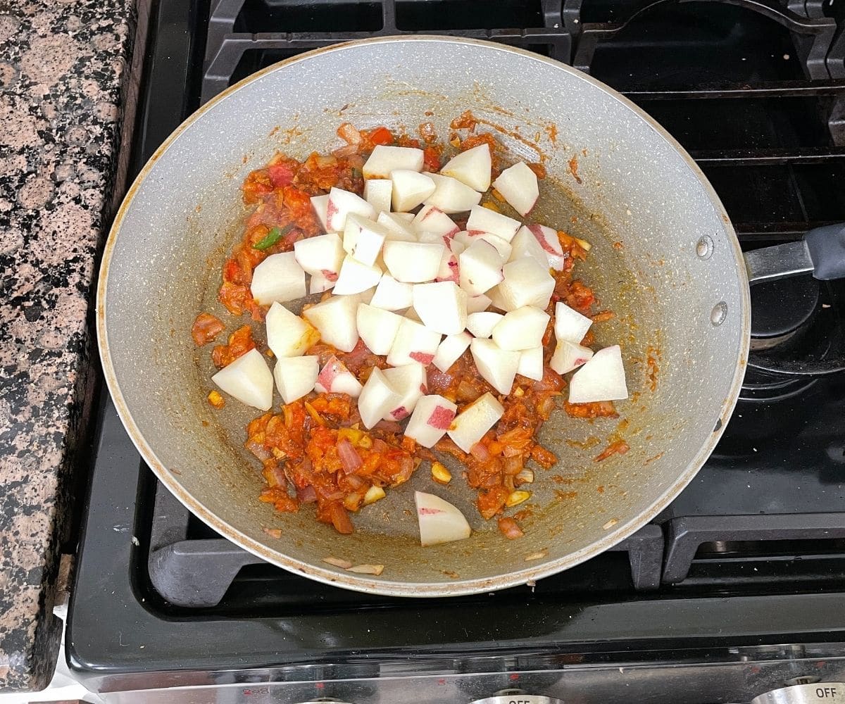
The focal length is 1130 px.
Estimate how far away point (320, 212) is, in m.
0.625
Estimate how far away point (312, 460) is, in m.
0.563
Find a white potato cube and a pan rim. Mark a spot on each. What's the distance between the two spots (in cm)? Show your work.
White potato cube: at (248, 380), depth ≈ 57.3 cm
Pan rim: at (420, 587), depth ≈ 48.3 cm
Gap across the image ≈ 12.3 cm
Depth gap = 57.3 − 48.3 = 9.0 cm
Total distance = √(gap across the image² + depth gap²) = √(12.3² + 9.0²) = 15.2 cm
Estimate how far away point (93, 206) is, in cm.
58.8
